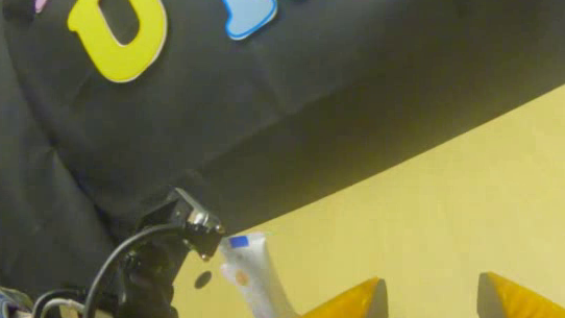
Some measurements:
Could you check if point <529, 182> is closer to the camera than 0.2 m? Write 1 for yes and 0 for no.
0

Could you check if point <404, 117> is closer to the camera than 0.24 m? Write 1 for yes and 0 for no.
0

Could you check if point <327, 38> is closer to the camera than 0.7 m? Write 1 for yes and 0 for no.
1

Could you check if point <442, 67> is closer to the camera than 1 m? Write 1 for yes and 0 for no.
1

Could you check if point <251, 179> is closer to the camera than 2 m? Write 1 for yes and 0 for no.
1

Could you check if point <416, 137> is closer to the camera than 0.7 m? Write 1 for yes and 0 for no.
1

